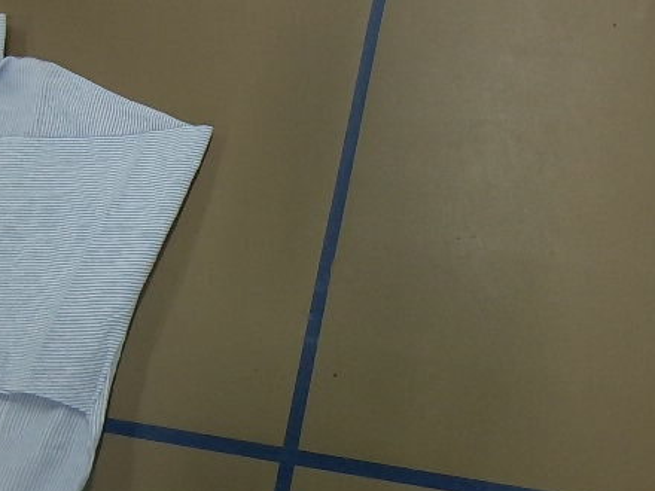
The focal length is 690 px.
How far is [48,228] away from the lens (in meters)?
0.52

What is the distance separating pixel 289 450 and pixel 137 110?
0.936 ft

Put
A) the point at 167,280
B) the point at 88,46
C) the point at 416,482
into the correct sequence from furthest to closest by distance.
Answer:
the point at 88,46, the point at 167,280, the point at 416,482

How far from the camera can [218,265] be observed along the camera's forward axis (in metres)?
0.50

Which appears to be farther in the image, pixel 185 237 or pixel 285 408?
pixel 185 237

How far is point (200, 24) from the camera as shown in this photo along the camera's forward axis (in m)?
0.57

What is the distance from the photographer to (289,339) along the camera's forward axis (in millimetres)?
473

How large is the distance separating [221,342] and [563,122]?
11.69 inches

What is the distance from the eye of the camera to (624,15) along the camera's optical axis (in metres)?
0.53

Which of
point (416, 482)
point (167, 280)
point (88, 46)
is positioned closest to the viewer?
point (416, 482)

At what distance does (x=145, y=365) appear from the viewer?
0.48 meters

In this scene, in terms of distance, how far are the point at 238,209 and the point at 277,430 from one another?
16.3cm

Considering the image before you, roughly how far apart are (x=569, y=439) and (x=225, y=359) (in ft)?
0.77

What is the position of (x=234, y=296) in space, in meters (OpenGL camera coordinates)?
(-0.065, -0.036, -0.488)

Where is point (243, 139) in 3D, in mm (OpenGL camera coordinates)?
(-63, 81, -529)

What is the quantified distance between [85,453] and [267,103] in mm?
283

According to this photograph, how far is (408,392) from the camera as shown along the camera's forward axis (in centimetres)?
45.4

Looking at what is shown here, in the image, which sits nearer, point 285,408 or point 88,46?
point 285,408

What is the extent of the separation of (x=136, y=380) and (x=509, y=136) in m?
0.32

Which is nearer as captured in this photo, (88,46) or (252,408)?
(252,408)

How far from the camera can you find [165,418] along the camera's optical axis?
1.523ft

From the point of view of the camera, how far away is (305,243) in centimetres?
49.6

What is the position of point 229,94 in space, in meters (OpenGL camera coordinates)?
(-0.075, 0.117, -0.543)
